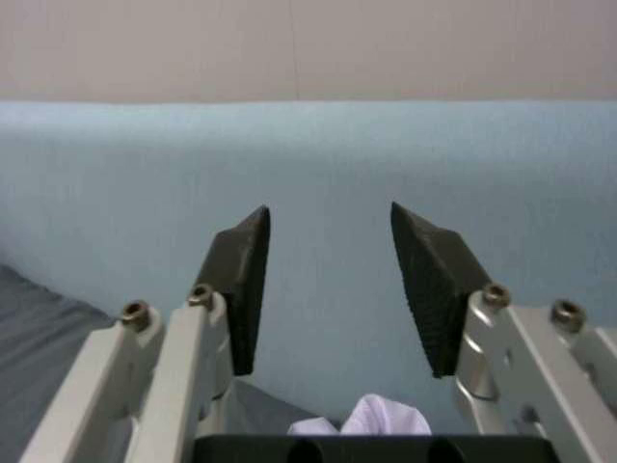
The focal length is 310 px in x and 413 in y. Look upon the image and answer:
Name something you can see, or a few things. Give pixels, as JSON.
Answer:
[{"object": "cloth", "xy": [377, 416]}]

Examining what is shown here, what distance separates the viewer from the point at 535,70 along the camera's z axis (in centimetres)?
39.2

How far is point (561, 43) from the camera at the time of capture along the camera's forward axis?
0.372 meters

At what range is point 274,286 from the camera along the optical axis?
48.9cm

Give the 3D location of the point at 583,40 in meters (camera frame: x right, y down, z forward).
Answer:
(0.325, -0.169, 0.363)

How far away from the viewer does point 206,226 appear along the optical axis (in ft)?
1.658

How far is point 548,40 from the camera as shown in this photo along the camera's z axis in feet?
1.234

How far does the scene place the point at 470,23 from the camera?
40.5 cm

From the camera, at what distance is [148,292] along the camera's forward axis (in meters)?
0.643

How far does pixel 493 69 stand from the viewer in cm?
41.1
